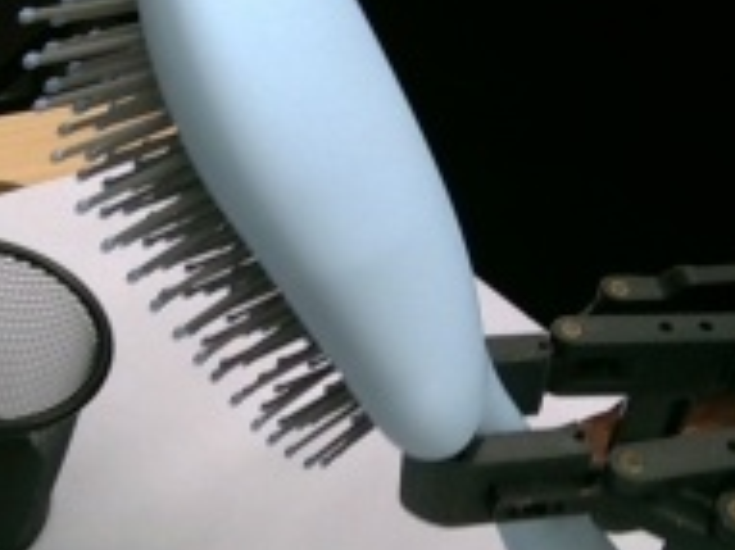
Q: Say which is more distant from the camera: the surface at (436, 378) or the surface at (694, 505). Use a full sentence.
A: Looking at the surface at (436, 378) and the surface at (694, 505), the one further back is the surface at (694, 505).
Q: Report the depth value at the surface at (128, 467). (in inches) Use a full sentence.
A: In this image, the depth of the surface at (128, 467) is roughly 14.5 inches.
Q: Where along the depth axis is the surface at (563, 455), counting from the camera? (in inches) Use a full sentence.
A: The distance from the camera to the surface at (563, 455) is 7.0 inches.
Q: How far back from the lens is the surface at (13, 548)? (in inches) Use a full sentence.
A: Measured from the camera, the surface at (13, 548) is 11.9 inches away.
